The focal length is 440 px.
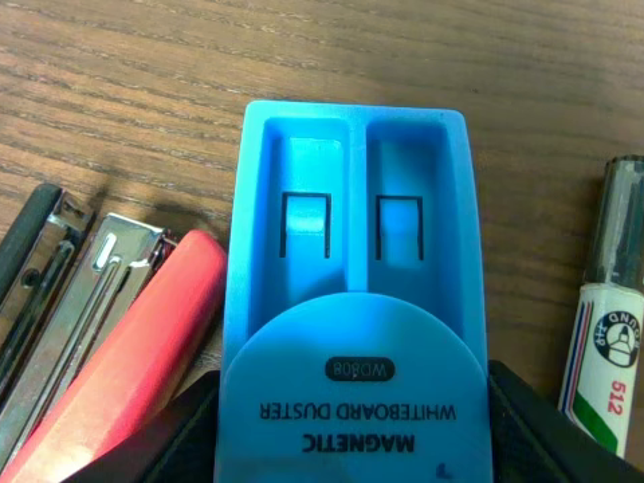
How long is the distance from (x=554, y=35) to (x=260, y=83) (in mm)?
96

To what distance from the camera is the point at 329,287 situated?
95 millimetres

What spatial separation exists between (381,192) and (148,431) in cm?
6.6

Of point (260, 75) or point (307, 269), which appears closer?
point (307, 269)

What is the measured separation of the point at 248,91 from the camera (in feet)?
0.401

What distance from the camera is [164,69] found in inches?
4.81

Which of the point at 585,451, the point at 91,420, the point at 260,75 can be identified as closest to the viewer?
the point at 585,451

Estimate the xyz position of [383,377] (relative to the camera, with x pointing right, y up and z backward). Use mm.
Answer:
(11, -25, -79)

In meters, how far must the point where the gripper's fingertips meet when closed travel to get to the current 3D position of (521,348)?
0.048

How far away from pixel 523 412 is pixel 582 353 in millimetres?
39

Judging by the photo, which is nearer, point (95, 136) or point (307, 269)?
point (307, 269)

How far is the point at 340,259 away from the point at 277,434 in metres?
0.037

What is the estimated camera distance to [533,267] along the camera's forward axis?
0.115 metres

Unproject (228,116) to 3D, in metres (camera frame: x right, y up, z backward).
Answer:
(-0.025, 0.034, -0.120)

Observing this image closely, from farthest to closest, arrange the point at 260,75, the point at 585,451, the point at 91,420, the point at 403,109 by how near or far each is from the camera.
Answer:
the point at 260,75, the point at 403,109, the point at 91,420, the point at 585,451

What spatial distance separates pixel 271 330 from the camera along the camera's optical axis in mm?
82

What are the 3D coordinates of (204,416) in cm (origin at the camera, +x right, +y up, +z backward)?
(-2.1, -3.2, -8.1)

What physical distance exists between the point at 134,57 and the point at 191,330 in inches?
3.14

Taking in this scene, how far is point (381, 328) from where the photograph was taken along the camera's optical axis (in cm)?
8.2

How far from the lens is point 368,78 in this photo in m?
0.126

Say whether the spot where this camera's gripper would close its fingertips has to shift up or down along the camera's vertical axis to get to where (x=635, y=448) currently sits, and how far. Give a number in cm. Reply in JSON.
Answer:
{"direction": "down", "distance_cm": 1.9}

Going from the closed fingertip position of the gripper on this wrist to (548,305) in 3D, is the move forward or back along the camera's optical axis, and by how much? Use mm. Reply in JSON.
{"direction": "forward", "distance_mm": 19}

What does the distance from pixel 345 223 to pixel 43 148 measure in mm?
80

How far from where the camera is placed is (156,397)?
8.6 cm

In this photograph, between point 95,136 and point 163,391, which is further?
point 95,136

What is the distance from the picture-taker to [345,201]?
98 mm

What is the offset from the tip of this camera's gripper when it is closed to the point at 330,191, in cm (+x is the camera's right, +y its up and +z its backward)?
(-0.5, 4.6, -0.6)
